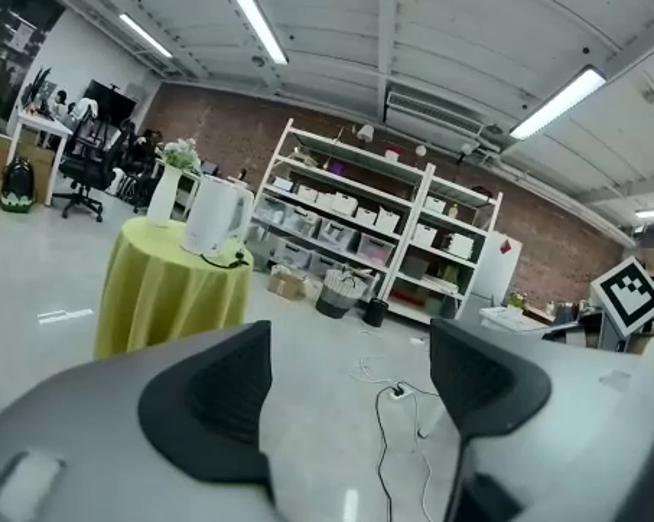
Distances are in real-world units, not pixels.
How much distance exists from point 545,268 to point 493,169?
1.915 meters

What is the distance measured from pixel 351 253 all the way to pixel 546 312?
3.256 meters

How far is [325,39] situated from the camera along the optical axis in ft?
5.687

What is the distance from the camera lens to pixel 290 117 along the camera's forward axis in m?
3.145

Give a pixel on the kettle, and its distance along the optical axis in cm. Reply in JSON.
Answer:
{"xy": [217, 217], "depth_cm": 65.4}

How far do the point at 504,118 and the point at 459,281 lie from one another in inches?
82.95

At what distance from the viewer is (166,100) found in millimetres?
3690

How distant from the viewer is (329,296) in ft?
6.974

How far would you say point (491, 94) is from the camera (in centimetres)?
152.1

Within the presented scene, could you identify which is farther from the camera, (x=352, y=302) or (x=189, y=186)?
(x=189, y=186)

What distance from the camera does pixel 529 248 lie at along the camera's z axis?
2.619 m

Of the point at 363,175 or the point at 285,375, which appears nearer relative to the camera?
the point at 285,375

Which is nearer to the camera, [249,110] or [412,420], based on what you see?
[412,420]

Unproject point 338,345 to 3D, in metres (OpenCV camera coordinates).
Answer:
(0.083, 0.674, 1.722)

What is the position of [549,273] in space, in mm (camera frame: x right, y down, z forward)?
(3612, 377, 2589)

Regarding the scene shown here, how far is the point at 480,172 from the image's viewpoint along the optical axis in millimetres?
2647

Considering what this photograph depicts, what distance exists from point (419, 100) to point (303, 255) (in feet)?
7.669

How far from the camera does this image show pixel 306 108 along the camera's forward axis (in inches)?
121.14
